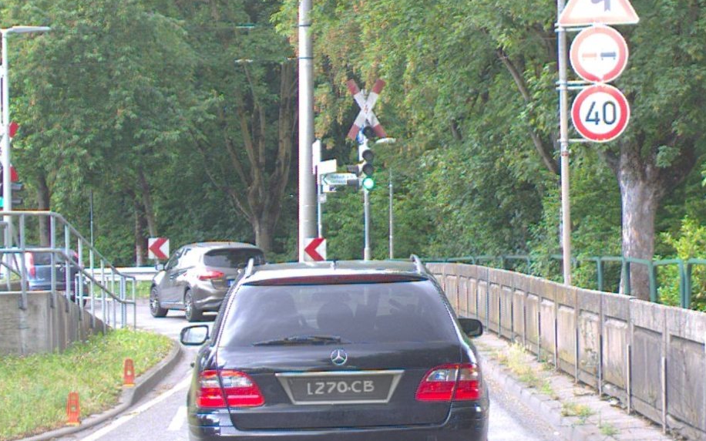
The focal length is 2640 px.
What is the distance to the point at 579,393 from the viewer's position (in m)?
23.7

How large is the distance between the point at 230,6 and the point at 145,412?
53.6 m

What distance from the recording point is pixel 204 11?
256 feet

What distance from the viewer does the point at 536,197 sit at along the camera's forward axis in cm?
5621

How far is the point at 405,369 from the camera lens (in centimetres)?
1443

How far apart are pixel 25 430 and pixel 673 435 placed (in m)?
5.29

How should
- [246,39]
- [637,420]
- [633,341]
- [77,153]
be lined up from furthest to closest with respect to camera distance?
1. [246,39]
2. [77,153]
3. [633,341]
4. [637,420]

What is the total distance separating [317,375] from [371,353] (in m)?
0.32

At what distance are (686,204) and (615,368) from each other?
84.1 feet

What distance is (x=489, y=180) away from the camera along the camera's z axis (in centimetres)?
5717

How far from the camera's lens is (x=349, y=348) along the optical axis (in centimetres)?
1438

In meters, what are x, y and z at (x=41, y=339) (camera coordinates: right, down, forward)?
(-3.55, 1.34, 30.10)

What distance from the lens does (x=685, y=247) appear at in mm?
45364

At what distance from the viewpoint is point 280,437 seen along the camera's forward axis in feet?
47.3

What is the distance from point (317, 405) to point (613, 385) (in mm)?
10419

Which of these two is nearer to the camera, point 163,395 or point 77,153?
point 163,395

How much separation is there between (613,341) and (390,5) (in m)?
37.3

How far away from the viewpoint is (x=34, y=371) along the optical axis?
26891mm

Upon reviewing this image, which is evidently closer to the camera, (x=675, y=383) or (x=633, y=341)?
(x=675, y=383)

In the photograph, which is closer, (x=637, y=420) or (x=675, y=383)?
(x=675, y=383)

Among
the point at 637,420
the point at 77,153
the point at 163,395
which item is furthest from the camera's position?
the point at 77,153

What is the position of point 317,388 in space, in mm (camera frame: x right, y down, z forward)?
(-196, 911, 14436)

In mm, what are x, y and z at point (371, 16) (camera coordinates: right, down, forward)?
(433, -4782, 62439)
